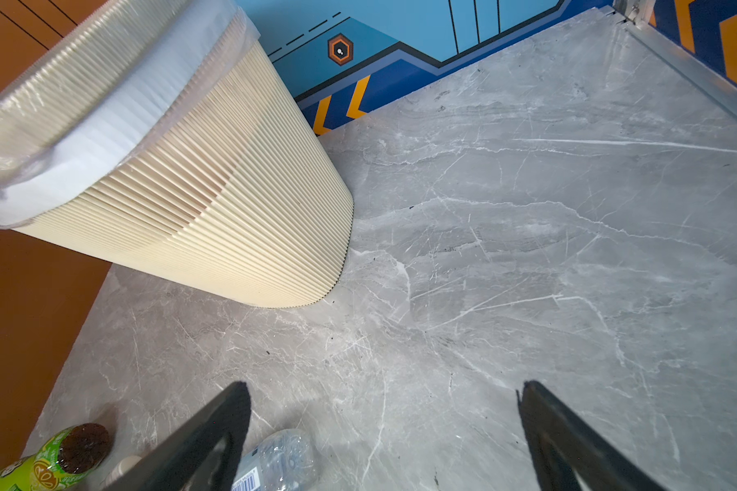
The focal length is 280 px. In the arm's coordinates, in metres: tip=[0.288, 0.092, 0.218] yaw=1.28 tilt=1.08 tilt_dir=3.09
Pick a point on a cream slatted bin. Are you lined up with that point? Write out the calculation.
Cream slatted bin: pixel (225, 212)
Where the gripper would land if it went straight down: (470, 412)
Error right in the picture ~ -0.148 m
Error up in the picture ~ 0.133 m
Picture right, in the arm's axes = (cos(yaw), sin(yaw)) = (cos(1.28), sin(1.28)) = (0.287, 0.958)
Picture up, in the arm's axes = (-sin(yaw), cos(yaw)) = (-0.958, 0.287)
Move = error right * picture right + error up * picture up = -0.148 * (0.287, 0.958) + 0.133 * (-0.958, 0.287) = (-0.170, -0.104) m
Target = tip + move = (0.288, 0.092) + (-0.170, -0.104) = (0.118, -0.012) m
Distance to move = sqrt((-0.170)**2 + (-0.104)**2) = 0.199 m
Lined up (within 0.02 m)? 0.199 >= 0.02, so no
